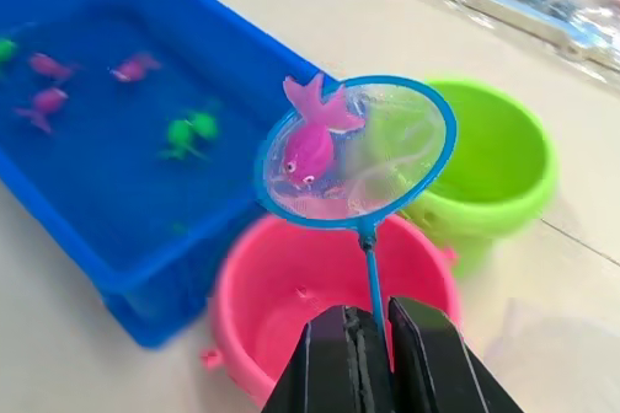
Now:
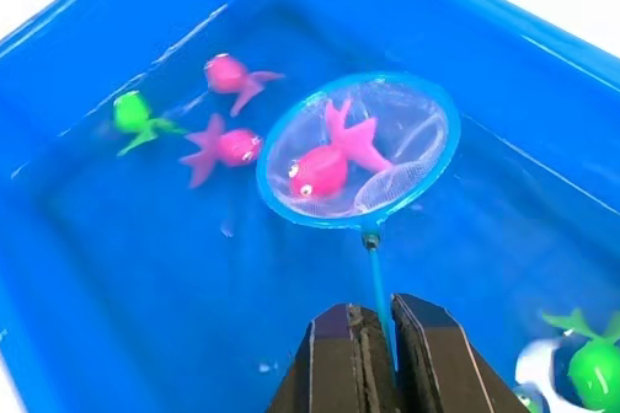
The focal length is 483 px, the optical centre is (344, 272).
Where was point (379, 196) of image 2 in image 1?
moved
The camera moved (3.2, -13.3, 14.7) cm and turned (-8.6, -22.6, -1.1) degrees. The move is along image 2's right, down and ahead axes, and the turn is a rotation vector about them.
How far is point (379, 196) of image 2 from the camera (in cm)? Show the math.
In image 1: it moved, so can't triangulate
Depth by eye ≈ 15.9 cm
